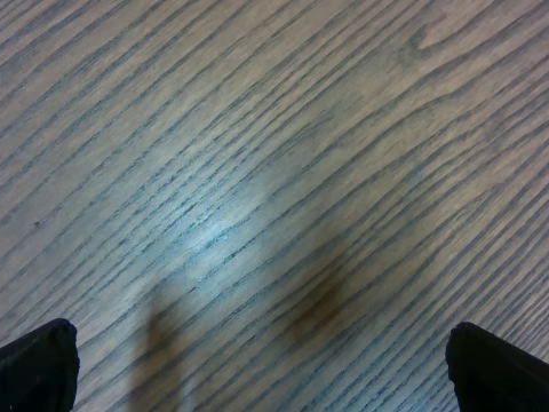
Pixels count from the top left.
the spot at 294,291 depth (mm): 149
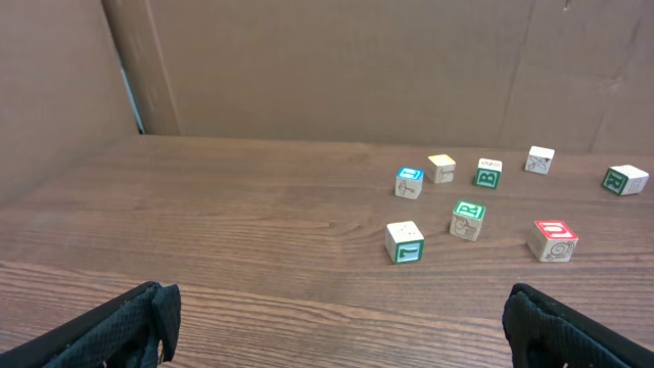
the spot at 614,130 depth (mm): 536
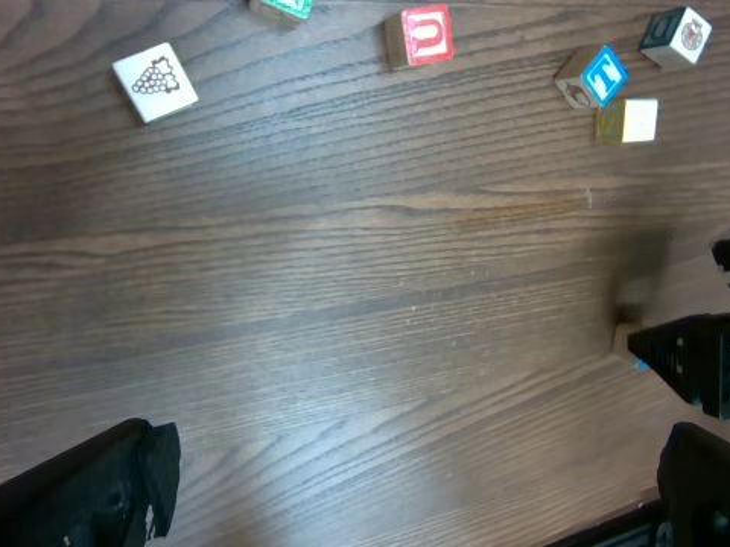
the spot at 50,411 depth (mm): 313
